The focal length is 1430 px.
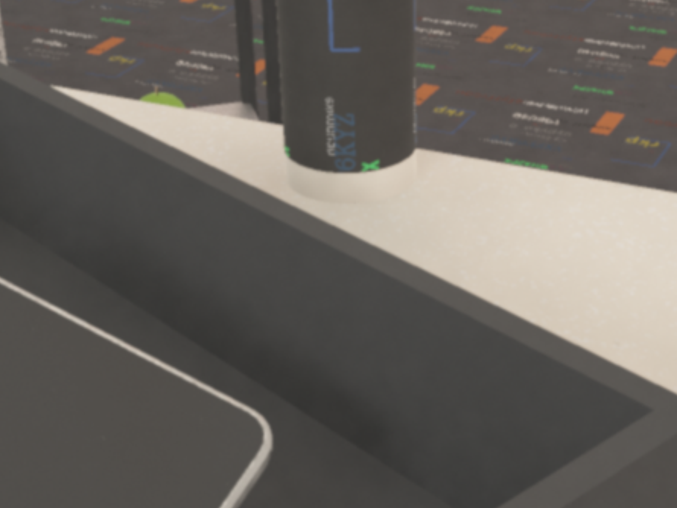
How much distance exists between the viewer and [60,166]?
0.575m

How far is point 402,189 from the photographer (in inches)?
25.77

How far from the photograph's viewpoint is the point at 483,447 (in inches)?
16.73

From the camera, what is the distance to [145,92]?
2.583m

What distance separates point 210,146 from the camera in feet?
2.321

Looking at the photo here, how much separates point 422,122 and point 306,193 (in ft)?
5.854

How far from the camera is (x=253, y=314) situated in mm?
499

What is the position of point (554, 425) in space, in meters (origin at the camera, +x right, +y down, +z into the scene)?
(0.060, 0.047, 0.397)

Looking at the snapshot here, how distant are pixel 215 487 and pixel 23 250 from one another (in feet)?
0.867

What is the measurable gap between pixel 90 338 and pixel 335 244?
0.089 meters

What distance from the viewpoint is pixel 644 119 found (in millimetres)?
2401

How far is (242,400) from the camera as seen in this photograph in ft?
1.651

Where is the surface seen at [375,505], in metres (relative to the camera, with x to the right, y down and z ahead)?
(0.011, 0.079, 0.449)

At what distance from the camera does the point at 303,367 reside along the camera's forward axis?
486 millimetres

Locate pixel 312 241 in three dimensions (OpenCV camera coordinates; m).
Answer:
(-0.008, -0.004, 0.456)
